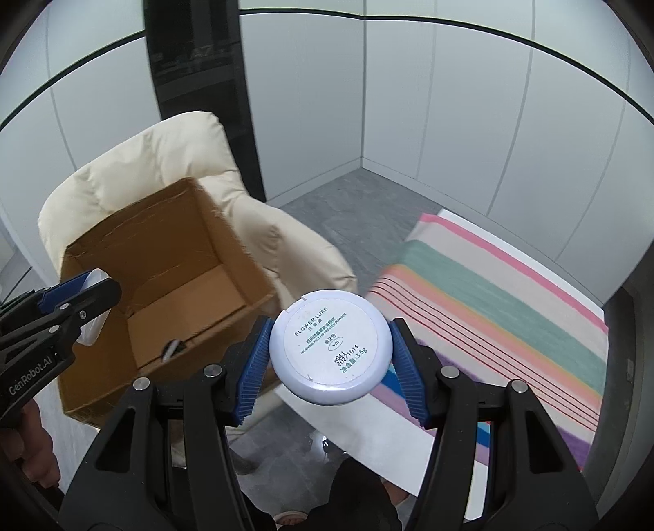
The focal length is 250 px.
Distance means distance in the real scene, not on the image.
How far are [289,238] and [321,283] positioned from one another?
0.091 metres

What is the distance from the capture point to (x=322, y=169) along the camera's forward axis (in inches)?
55.43

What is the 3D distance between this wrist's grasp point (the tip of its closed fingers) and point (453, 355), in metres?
0.289

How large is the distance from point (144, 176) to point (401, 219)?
1.134 meters

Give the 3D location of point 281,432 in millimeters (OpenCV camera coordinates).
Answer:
(-137, 519, 607)

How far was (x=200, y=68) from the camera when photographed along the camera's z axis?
24.92 inches

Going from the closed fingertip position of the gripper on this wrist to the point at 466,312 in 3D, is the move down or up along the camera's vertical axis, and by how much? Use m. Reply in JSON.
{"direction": "down", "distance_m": 0.056}

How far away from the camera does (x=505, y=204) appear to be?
1012 mm

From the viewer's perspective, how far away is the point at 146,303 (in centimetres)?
41.9

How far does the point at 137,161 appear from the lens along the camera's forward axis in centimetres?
40.5

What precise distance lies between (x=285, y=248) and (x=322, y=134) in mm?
1056

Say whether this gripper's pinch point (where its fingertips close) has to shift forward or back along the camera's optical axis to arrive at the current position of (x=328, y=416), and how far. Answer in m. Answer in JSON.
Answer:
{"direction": "forward", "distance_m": 0.148}

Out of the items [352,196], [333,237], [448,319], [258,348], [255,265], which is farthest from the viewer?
[352,196]

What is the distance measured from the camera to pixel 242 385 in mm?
70

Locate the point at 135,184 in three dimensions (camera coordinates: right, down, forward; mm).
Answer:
(-418, -160, 413)

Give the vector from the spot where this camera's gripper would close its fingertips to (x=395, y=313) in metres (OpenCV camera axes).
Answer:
(0.105, 0.051, 0.249)

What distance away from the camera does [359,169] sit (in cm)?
161.0

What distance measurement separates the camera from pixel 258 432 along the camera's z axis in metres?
0.604

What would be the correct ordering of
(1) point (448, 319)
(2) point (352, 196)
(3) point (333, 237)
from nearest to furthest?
(1) point (448, 319)
(3) point (333, 237)
(2) point (352, 196)

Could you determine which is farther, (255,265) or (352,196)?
(352,196)

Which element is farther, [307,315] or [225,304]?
[225,304]

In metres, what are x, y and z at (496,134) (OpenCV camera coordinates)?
(0.770, -0.561, 0.857)

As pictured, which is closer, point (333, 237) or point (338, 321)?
point (338, 321)

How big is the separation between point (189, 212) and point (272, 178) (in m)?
0.865

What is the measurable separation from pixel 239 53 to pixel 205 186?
0.673 meters

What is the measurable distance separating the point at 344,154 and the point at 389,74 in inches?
22.84

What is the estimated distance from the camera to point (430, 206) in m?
1.322
